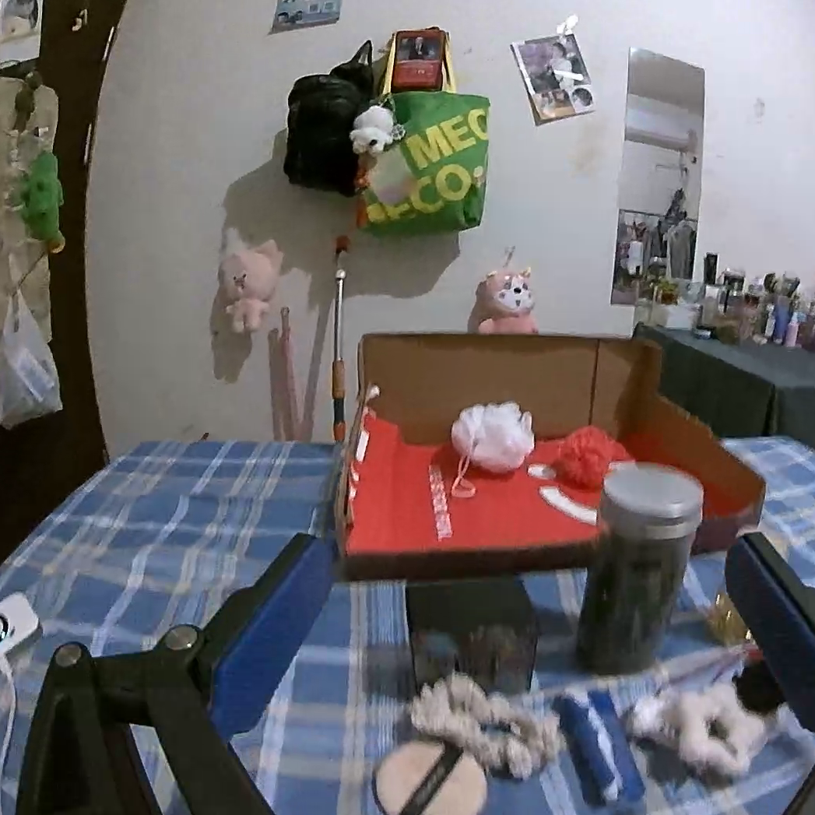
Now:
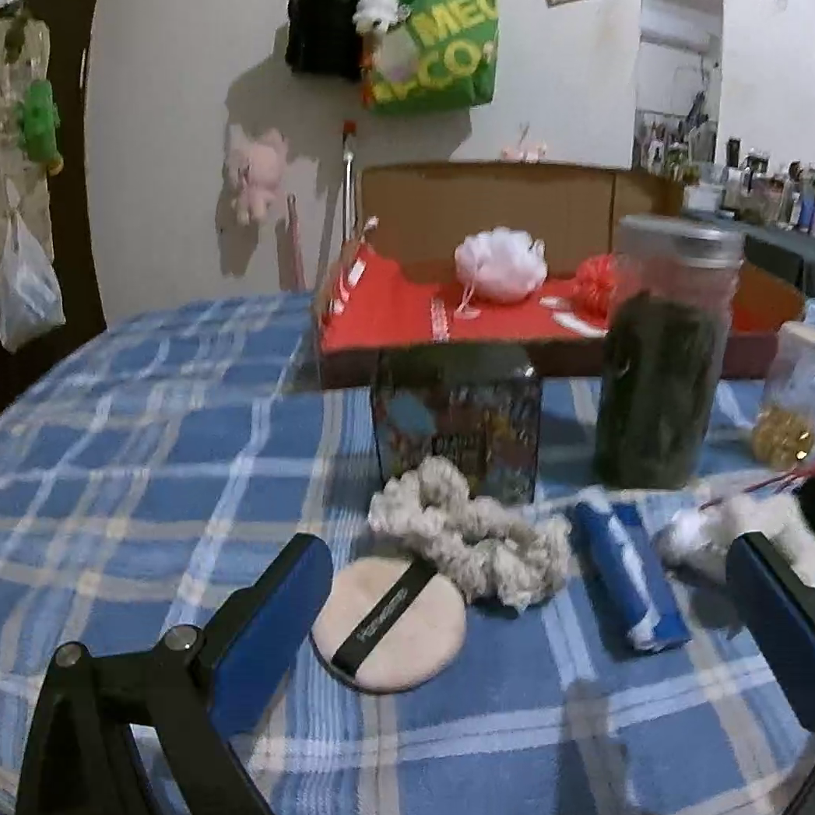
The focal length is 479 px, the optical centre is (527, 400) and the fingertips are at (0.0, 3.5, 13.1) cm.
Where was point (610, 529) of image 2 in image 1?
[589, 719]
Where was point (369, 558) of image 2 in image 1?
[411, 743]
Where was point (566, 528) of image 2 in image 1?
[556, 722]
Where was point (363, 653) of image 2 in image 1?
[419, 812]
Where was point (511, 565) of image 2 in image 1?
[518, 751]
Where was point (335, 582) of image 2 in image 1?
[390, 761]
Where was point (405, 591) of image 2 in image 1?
[442, 767]
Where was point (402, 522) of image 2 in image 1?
[439, 726]
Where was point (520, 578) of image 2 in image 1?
[525, 759]
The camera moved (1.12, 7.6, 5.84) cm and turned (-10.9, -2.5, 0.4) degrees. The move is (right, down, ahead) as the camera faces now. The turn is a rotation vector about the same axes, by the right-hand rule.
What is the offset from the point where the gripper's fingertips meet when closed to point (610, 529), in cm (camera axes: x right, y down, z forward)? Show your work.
Same point in image 1: (589, 719)
Lens distortion: too large to triangulate
Depth ≈ 18.5 cm
Right of the camera ≈ 3.3 cm
Down from the camera ≈ 5.2 cm
Offset = (right, down, depth) - fingertips = (3.3, 5.2, 18.5) - (0.0, 3.5, 13.1) = (3.3, 1.7, 5.4) cm
Would the fingertips close on that exact spot? no
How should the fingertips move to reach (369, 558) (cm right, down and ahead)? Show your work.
Same point in image 1: (411, 743)
Lens distortion: too large to triangulate
Depth ≈ 16.5 cm
Right of the camera ≈ -5.9 cm
Down from the camera ≈ 5.9 cm
Offset = (right, down, depth) - fingertips = (-5.9, 5.9, 16.5) - (0.0, 3.5, 13.1) = (-5.9, 2.4, 3.4) cm
Would the fingertips close on that exact spot? no
